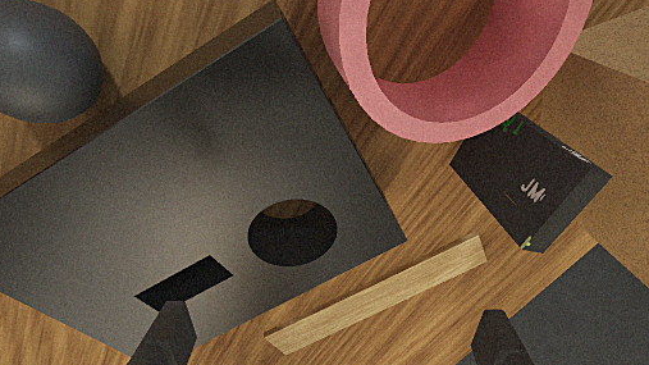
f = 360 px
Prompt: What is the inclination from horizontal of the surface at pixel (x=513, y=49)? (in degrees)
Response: 90°

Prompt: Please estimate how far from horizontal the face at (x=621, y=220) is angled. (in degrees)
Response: 90°

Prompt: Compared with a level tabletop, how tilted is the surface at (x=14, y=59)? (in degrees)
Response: 23°

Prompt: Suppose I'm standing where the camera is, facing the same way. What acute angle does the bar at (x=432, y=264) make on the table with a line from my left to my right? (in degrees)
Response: 28°

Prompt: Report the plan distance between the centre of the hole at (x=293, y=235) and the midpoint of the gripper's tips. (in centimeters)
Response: 2.2 centimeters

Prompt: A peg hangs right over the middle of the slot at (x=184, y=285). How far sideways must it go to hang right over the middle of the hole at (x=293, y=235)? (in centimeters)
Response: 6.4 centimeters

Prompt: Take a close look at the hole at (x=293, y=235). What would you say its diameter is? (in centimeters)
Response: 4.5 centimeters

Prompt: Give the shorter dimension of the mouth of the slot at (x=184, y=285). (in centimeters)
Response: 1.9 centimeters

